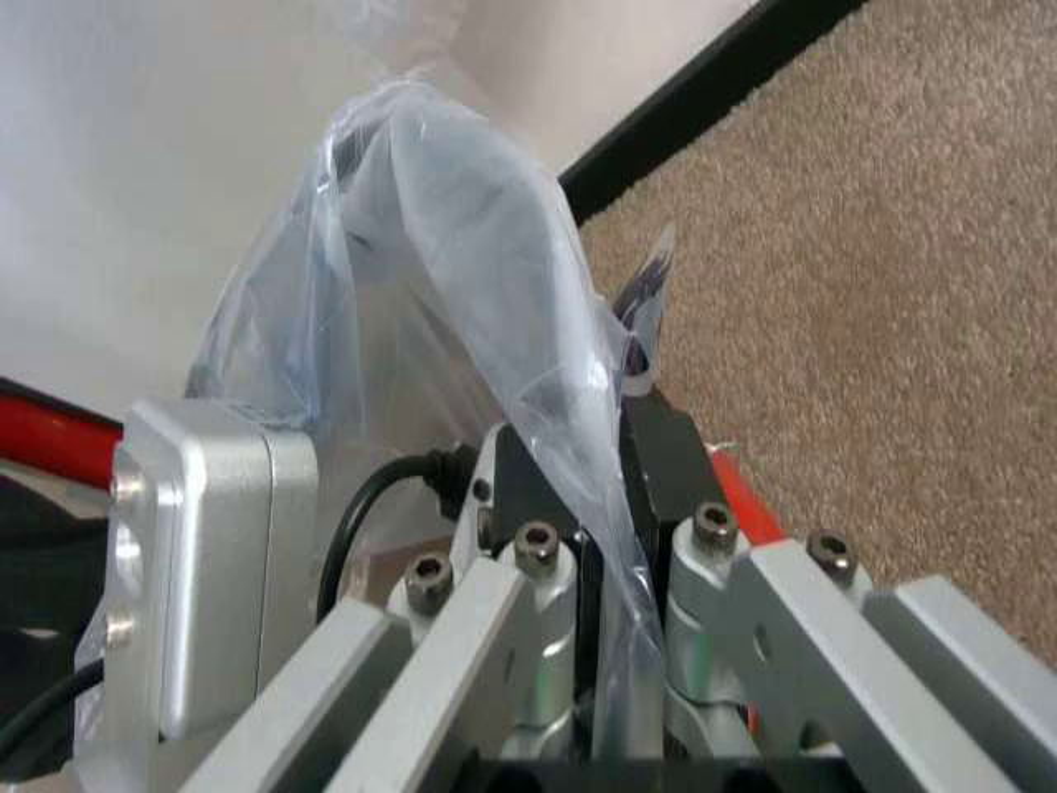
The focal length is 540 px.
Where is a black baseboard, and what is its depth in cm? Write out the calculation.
Position in the image: (777, 32)
Endpoints: (685, 67), (723, 114)
Size in pixels = √((723 − 685)² + (114 − 67)²) = 60 px
Physical size ≈ 4.6 cm
Distance from the camera = focal length × physical size / size in pixels = 540 × 4.6 / 60 = 41.4 cm
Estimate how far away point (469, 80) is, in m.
0.424
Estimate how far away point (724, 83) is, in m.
0.426
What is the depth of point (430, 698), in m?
0.061
